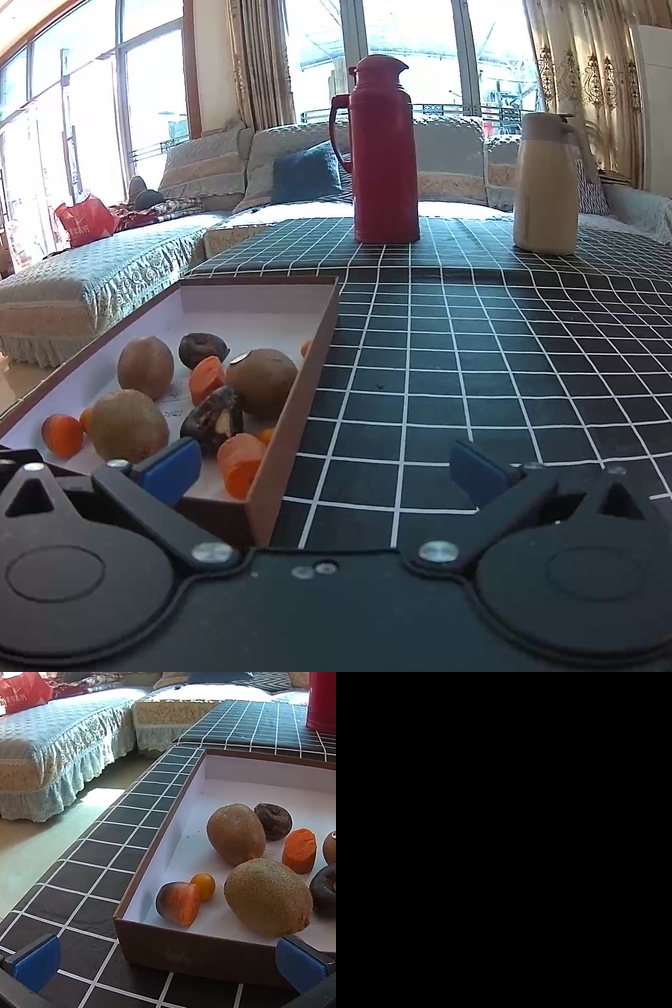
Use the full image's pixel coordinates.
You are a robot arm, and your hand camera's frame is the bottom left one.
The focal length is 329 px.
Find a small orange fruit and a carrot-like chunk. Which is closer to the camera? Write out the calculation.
Small orange fruit: at (204, 885), depth ~ 25.5 cm
Carrot-like chunk: at (179, 903), depth ~ 22.4 cm
Compare the depths: 22.4 < 25.5
Closer to the camera: carrot-like chunk
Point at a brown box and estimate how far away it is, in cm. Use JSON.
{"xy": [201, 952], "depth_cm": 18.6}
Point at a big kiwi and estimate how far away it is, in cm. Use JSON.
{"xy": [267, 896], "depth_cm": 21.1}
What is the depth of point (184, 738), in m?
0.61
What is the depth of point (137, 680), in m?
2.12
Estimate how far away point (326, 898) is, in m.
0.23
